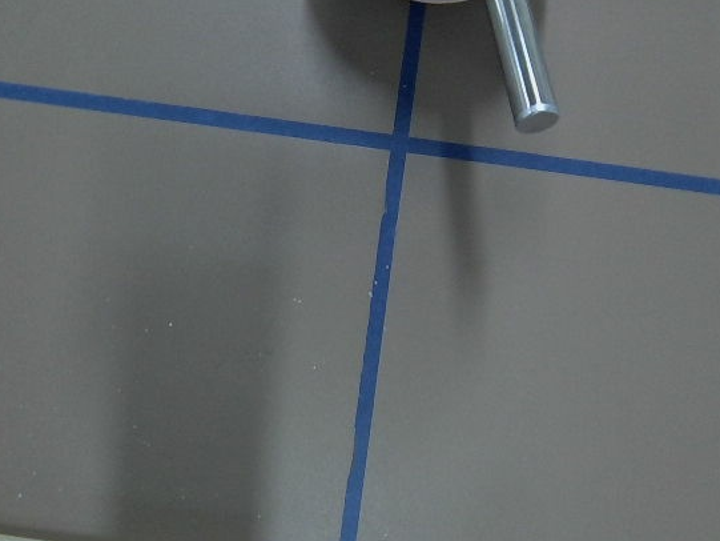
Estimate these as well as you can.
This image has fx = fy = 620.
The depth of the surface at <312, 65> is 38.6 cm.
The surface at <398, 207> sits 38.1 cm from the camera.
distance from the surface at <375, 288> to the surface at <473, 285> is roughly 6.0 cm
The camera is separated from the surface at <11, 536> by 36.2 cm.
Judging by eye, the surface at <1, 419> is 37.1 cm from the camera.
The camera sees the surface at <455, 157> at a depth of 38.4 cm.
